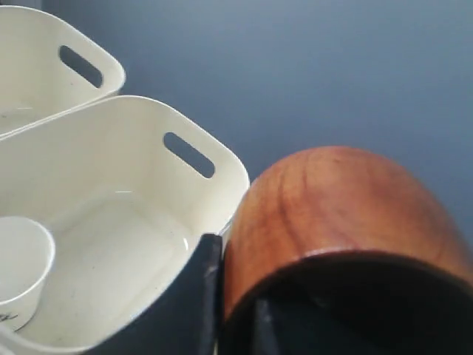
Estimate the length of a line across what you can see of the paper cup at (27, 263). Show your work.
Physical span ≈ 9.4 cm
Edge pixels: (27, 218), (27, 322)
Span in pixels = 322 - 218 = 104 px
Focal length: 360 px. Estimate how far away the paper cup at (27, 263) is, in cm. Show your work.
Depth = focal length * physical span / span in pixels = 360 * 9.4 / 104 = 32.5 cm
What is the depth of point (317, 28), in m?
0.625
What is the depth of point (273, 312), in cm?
7.3
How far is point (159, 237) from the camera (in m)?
0.453
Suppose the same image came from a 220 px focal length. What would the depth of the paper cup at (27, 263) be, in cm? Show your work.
Depth = focal length * physical span / span in pixels = 220 * 9.4 / 104 = 19.9 cm
